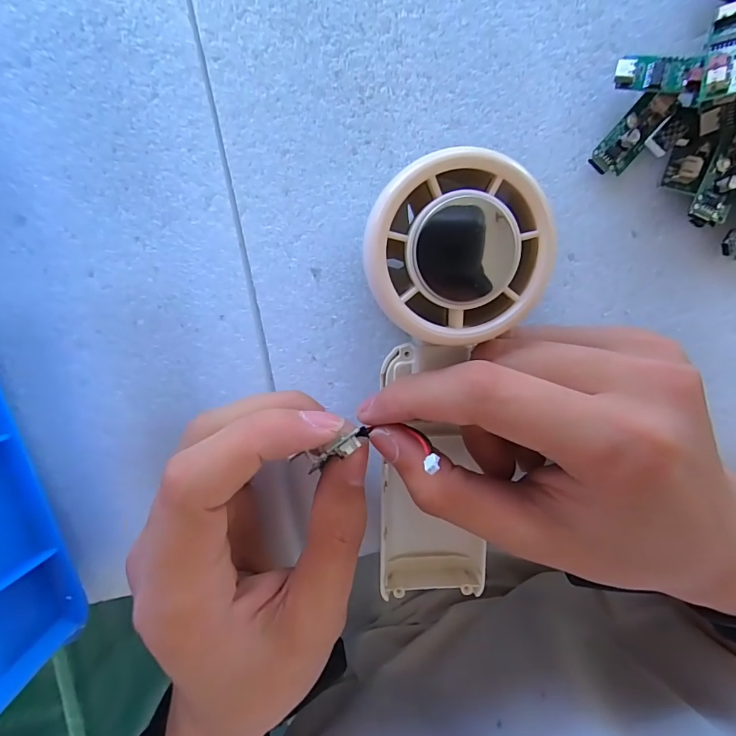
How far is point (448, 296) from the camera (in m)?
0.138
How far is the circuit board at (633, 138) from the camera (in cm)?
17.0
